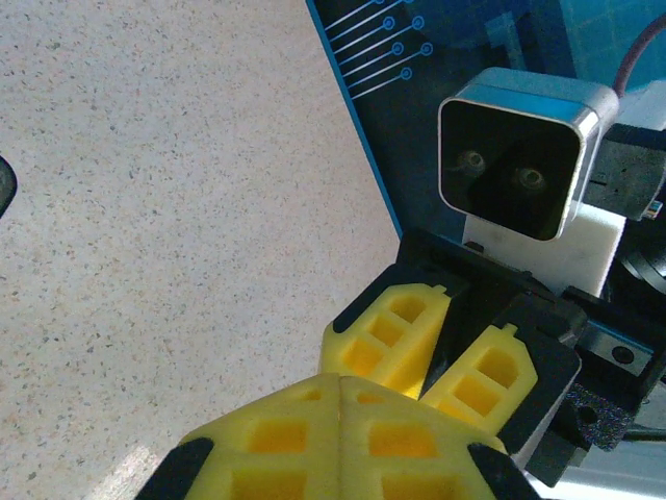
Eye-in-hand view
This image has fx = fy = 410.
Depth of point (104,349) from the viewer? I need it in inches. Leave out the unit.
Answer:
10.4
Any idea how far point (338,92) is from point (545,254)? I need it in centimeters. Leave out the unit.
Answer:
52.1
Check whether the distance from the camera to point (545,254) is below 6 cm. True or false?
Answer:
False
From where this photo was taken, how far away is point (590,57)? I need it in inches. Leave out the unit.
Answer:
19.7
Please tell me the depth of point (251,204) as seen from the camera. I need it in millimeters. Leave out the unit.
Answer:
405
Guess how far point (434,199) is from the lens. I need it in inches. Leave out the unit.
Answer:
26.2
